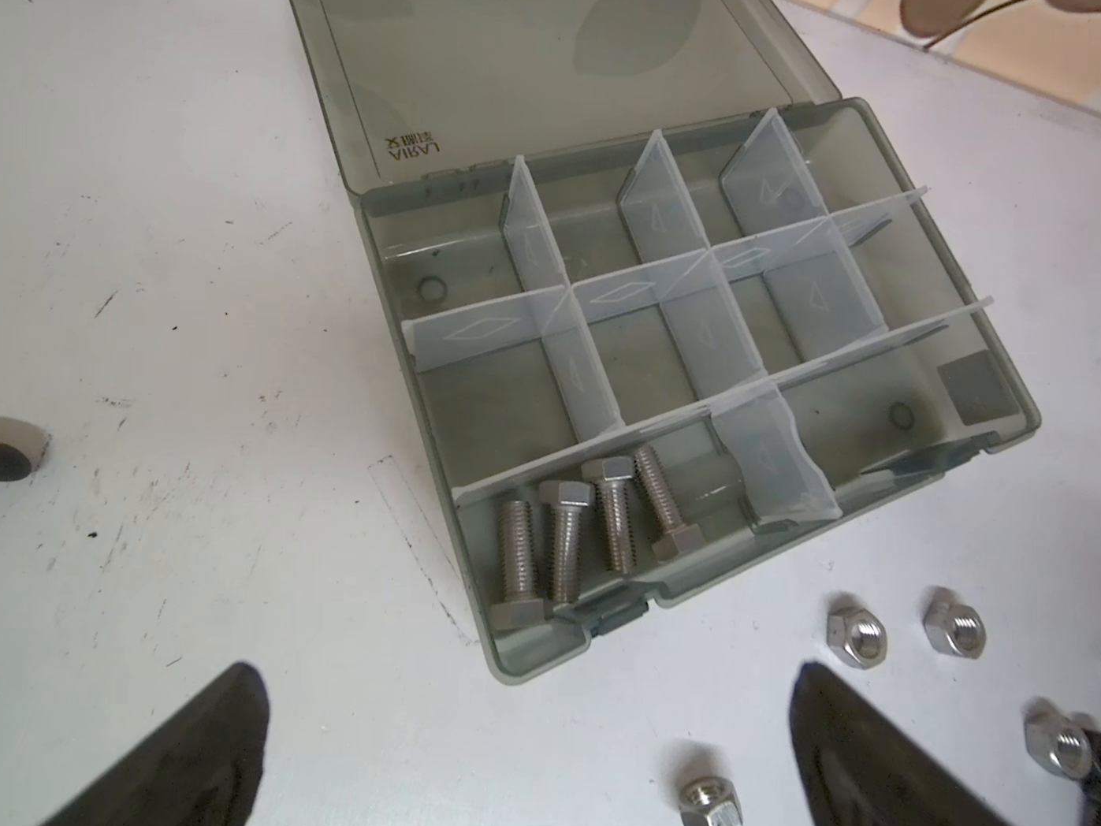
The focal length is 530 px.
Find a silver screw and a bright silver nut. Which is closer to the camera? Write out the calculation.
Silver screw: at (682, 537), depth ≈ 23.4 cm
Bright silver nut: at (955, 629), depth ≈ 27.2 cm
Compare the depths: 23.4 < 27.2
Closer: silver screw
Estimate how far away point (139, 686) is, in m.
0.204
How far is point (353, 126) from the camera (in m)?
0.270
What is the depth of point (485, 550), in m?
0.240
